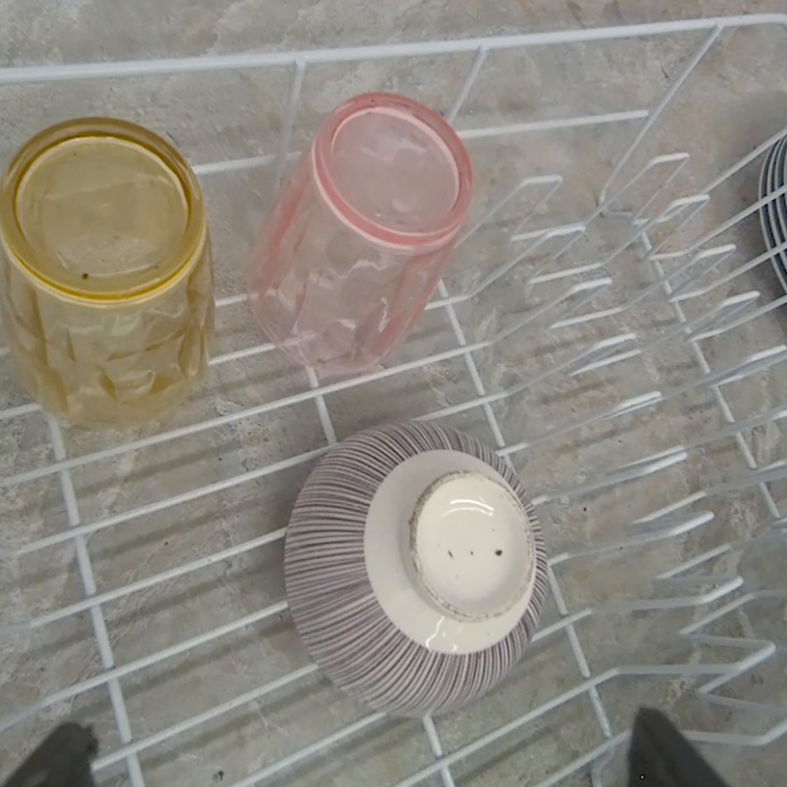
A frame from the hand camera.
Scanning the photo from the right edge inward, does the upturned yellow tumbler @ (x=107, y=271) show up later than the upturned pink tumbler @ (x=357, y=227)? Yes.
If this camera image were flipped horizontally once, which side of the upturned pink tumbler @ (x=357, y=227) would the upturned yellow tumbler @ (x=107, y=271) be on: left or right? Right.
